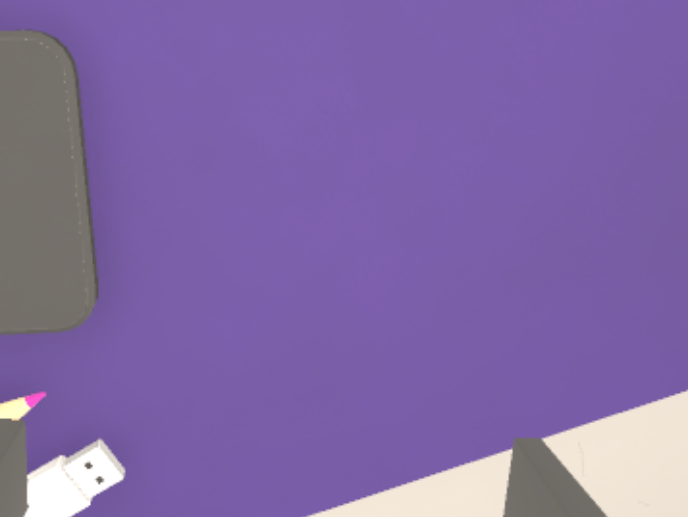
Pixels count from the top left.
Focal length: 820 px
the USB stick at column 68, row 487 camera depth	212 mm
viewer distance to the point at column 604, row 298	227 mm
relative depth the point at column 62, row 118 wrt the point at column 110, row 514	-39 mm
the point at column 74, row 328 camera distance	208 mm
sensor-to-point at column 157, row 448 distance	221 mm
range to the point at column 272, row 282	212 mm
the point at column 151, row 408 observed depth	217 mm
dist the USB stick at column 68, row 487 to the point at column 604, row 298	153 mm
